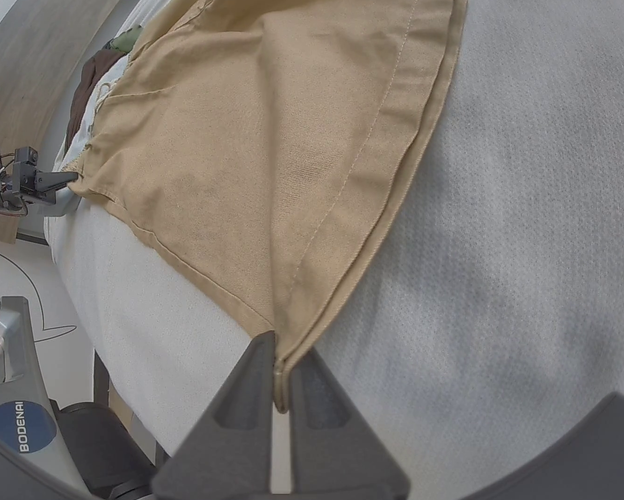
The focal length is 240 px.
Straight-line distance, the spot at (369,52) to the spot at (173,308) (cm)? Return JSON.
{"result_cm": 19.4}
How big is the depth gap between the spot at (219,322) and the spot at (433,98) (cm)? Return JSON.
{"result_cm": 4.9}
Please verify whether the lens is less than 20 centimetres from the spot at (263,113). Return JSON.
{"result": true}
How far away from the viewer does the spot at (173,308) sit (cm)? Return JSON.
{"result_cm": 15.2}
Estimate how far from the lens the spot at (465,210) is. (Unit: cm) Return JSON.
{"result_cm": 8.1}
